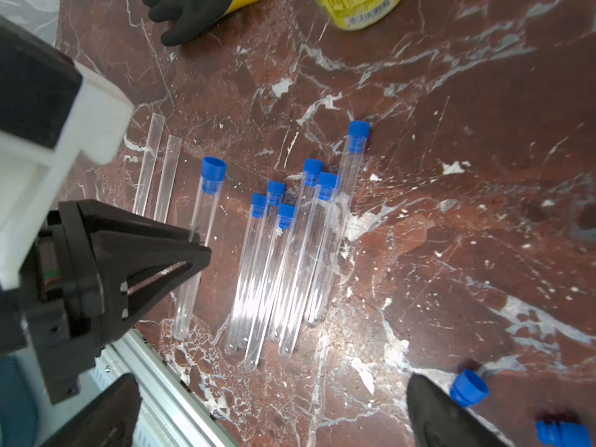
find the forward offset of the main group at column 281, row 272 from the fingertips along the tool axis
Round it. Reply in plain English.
15 cm or so.
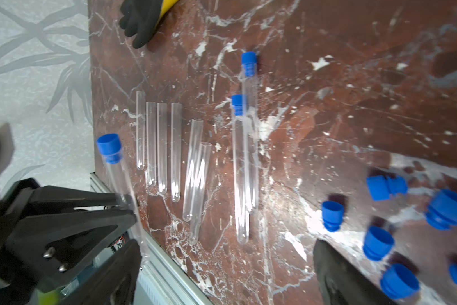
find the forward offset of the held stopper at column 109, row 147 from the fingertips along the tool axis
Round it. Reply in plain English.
6 cm or so.
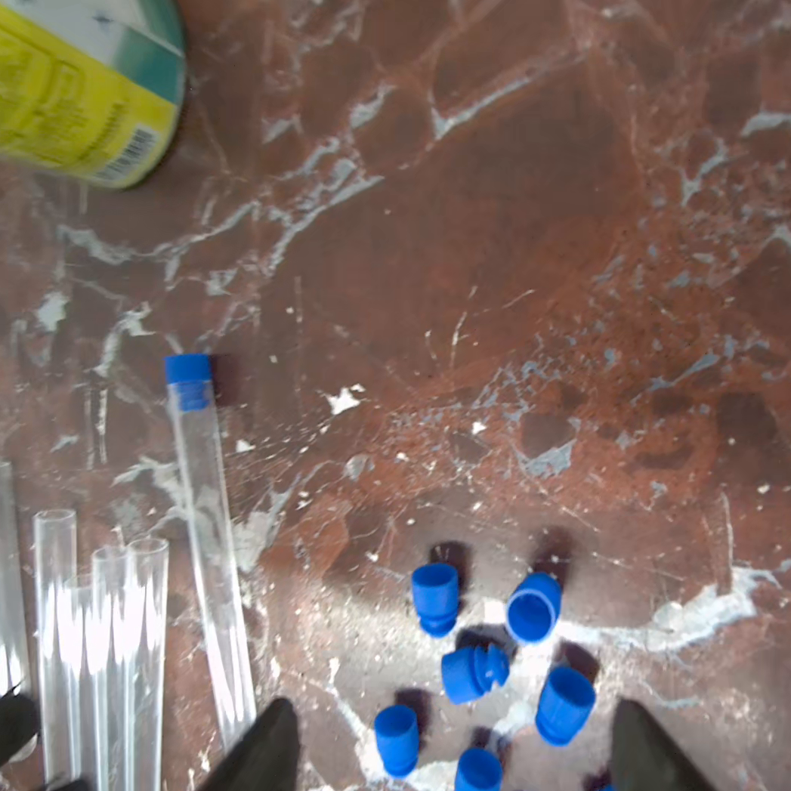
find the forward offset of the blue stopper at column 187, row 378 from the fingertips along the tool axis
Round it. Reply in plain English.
12 cm or so.
